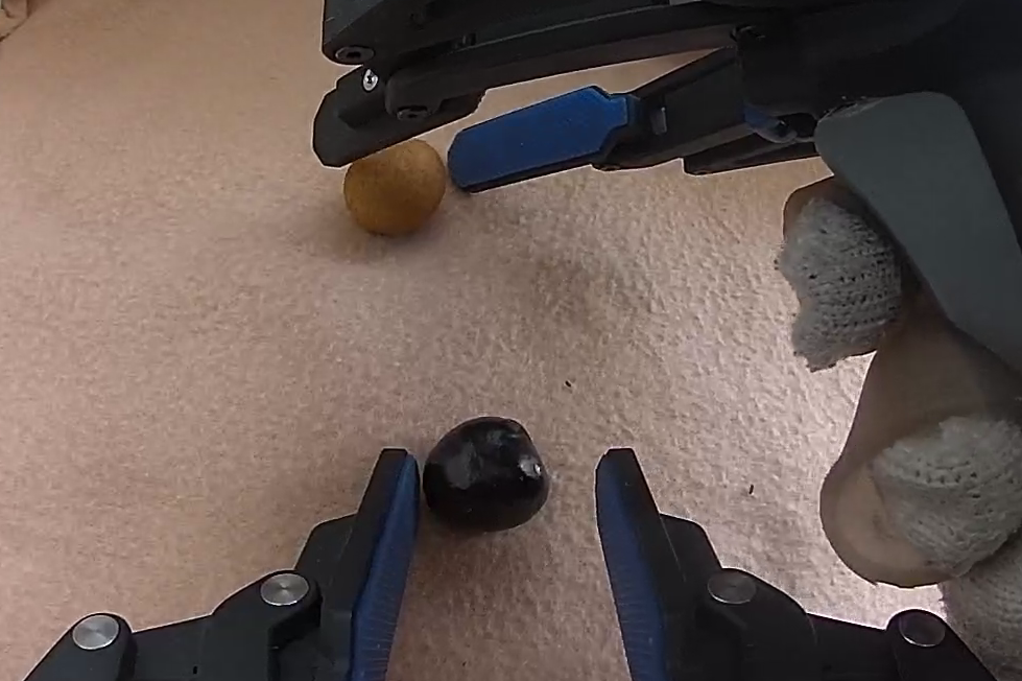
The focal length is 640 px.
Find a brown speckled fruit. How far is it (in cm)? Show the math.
Pixel: (390, 190)
Opposite edges: (349, 210), (445, 172)
Span in pixels = sqrt((445 - 349)^2 + (210 - 172)^2) = 103 px
True span: about 2.7 cm
Distance = focal length * true span / span in pixels = 640 * 2.7 / 103 = 16.8 cm
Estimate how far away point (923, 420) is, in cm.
6.7
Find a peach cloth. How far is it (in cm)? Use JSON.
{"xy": [89, 341], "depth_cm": 12.3}
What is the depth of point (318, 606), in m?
0.076
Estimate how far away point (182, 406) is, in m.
0.121
